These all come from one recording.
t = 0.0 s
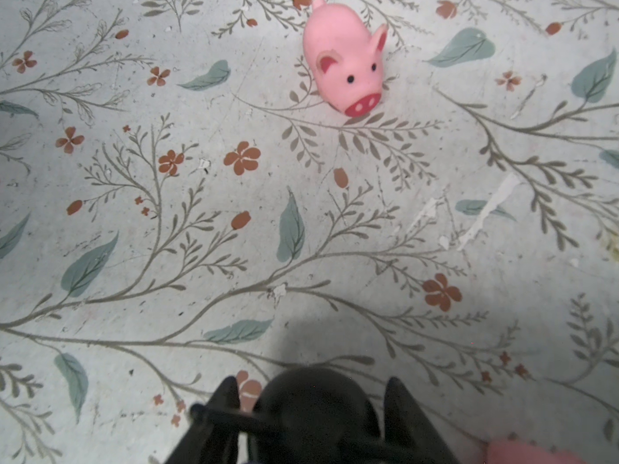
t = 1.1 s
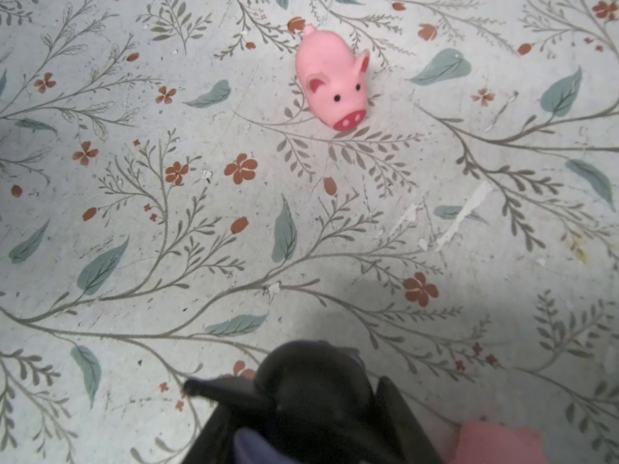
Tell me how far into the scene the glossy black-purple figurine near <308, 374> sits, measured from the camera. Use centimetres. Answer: 8.0 centimetres.
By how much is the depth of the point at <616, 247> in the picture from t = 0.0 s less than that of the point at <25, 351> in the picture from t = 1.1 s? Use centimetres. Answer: 2.7 centimetres.
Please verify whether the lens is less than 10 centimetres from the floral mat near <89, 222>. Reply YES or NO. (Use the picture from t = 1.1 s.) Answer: NO.
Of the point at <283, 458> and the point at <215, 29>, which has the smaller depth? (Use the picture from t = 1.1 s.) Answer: The point at <283, 458>.
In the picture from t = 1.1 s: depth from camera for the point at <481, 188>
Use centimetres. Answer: 14.1 centimetres.
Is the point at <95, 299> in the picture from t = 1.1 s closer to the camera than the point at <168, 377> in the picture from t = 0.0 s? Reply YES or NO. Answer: NO.
